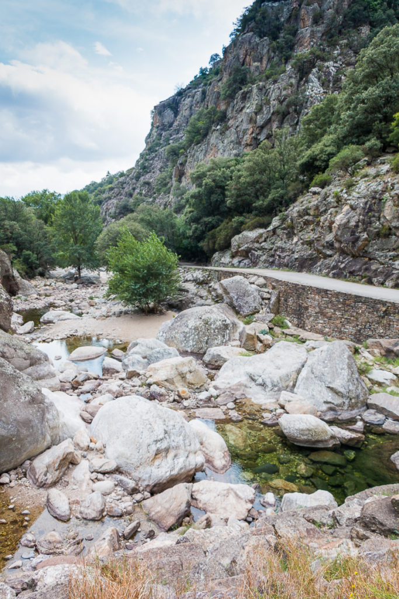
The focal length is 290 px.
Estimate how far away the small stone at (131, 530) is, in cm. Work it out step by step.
Edges: (123, 537), (140, 522)
Physical size ≈ 28.2 cm
Size in the image = sqrt((140 - 123)^2 + (537 - 522)^2) = 23 px
Distance from the camera = focal length * physical size / size in the image = 290 * 28.2 / 23 = 355.6 cm
